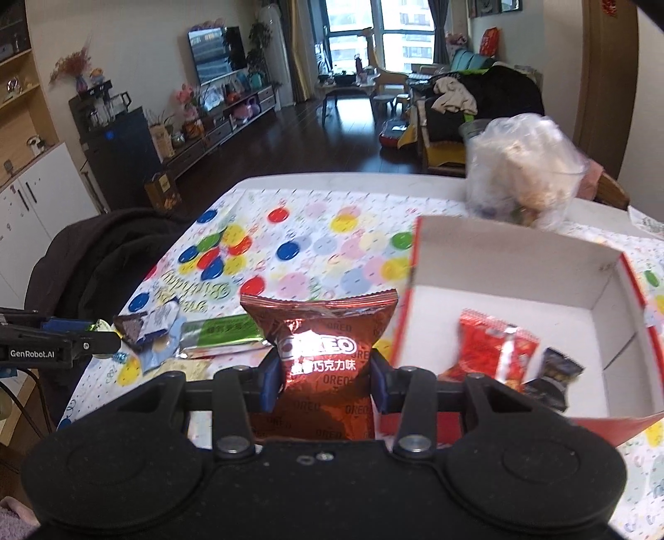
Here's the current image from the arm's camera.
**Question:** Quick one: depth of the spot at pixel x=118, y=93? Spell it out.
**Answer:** One hundred eighty centimetres

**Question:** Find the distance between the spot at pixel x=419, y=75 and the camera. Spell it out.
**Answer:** Three hundred twenty-one centimetres

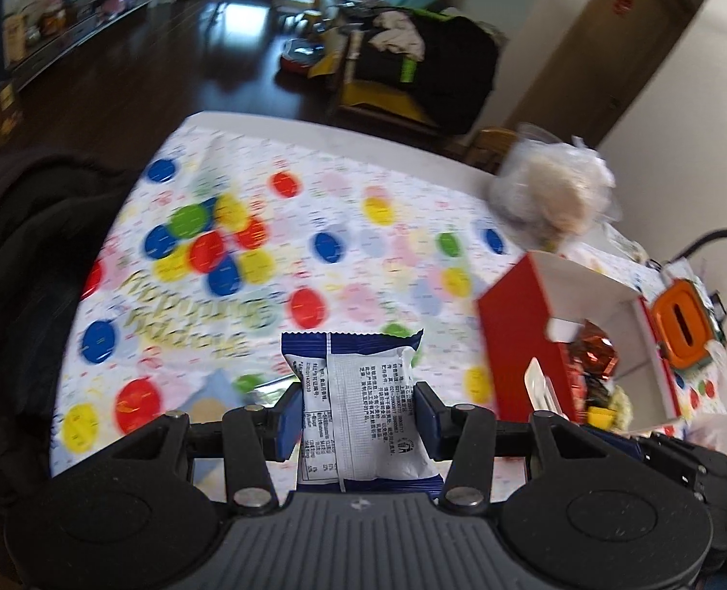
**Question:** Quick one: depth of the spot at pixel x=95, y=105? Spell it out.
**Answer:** One hundred forty-three centimetres

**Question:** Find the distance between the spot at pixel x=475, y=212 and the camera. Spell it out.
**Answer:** Fifty-seven centimetres

